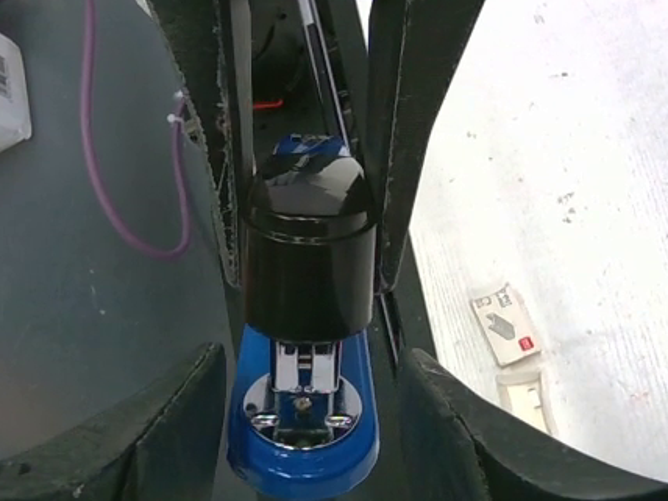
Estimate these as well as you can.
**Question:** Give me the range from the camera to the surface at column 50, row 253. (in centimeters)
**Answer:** approx. 63.0 cm

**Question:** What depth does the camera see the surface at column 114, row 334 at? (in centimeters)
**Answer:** approx. 57.6 cm

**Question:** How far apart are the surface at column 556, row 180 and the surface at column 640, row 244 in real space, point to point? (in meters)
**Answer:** approx. 0.074 m

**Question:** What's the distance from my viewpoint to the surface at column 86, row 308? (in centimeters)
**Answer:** approx. 59.6 cm

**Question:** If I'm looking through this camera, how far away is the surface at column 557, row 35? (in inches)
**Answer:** approx. 19.0 in

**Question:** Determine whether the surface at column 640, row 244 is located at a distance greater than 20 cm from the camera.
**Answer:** yep

